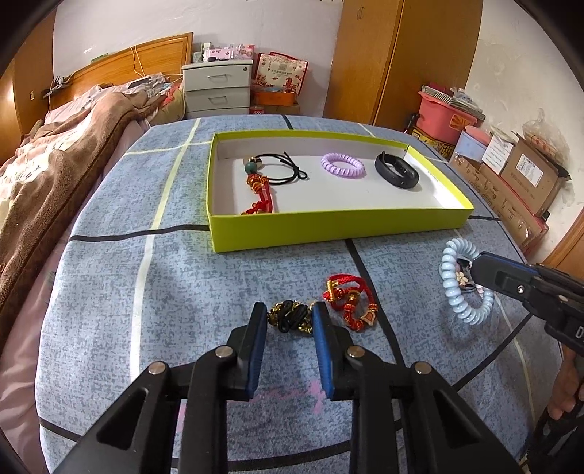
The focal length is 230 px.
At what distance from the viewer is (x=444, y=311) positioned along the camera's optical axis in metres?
0.142

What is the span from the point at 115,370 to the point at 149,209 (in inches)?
5.48

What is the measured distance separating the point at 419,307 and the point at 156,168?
29.8 cm

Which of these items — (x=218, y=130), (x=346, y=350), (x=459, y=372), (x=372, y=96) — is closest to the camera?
(x=346, y=350)

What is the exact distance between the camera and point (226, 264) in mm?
148

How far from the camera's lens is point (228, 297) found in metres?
0.134

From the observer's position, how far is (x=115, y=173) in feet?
0.683

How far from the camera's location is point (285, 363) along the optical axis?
11.3cm

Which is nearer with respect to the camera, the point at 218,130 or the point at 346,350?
the point at 346,350

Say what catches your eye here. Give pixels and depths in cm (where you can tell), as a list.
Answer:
- brown blanket [55, 175]
- lime-green tray [329, 222]: 15.2 cm
- red-tassel cord bracelet [263, 179]
- light blue coil hair tie [450, 284]
- black band [397, 170]
- purple coil hair tie [342, 165]

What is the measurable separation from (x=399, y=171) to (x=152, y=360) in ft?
1.085

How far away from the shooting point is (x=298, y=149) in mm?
254

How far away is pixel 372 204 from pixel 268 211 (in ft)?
0.349

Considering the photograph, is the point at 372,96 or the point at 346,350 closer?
the point at 346,350

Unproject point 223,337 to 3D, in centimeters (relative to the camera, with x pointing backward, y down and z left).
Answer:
(-11.8, 4.9, 3.7)

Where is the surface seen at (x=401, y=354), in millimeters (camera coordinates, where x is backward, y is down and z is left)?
(-118, 65, -71)

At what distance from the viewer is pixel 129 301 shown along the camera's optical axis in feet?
0.382

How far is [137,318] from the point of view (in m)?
0.111
